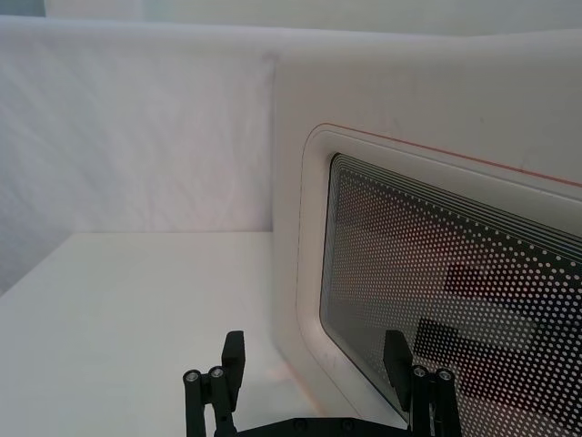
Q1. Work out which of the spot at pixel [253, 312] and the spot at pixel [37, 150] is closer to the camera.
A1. Should be the spot at pixel [253, 312].

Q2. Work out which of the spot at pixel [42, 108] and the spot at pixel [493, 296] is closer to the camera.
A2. Should be the spot at pixel [493, 296].

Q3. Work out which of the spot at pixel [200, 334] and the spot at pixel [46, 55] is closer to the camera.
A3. Should be the spot at pixel [200, 334].

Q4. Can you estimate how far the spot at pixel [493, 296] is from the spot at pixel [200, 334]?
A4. Just about 11.5 in.

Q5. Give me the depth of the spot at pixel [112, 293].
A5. Approximately 16.1 in.

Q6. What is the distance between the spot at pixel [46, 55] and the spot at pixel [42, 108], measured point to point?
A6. 2.7 in or so.

